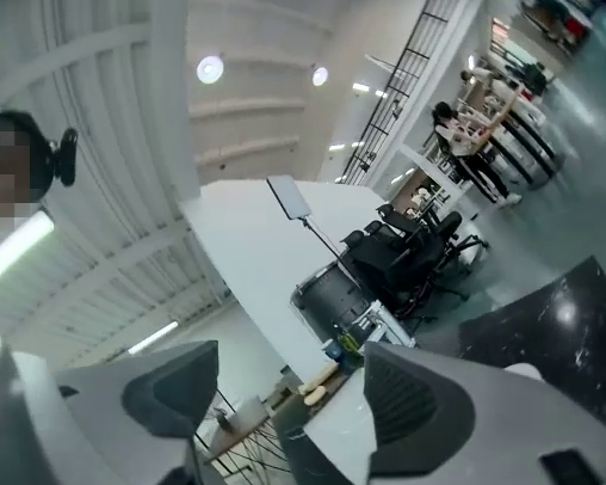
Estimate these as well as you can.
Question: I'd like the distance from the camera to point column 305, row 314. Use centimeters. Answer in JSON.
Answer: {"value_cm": 154.6}

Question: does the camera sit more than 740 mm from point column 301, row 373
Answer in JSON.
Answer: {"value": true}

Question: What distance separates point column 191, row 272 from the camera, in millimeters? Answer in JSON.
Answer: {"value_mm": 2916}

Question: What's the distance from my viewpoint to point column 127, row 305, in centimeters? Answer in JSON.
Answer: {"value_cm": 210.0}

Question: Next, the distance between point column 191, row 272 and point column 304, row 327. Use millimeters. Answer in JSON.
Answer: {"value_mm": 2553}

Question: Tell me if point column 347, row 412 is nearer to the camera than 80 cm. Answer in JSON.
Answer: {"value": true}

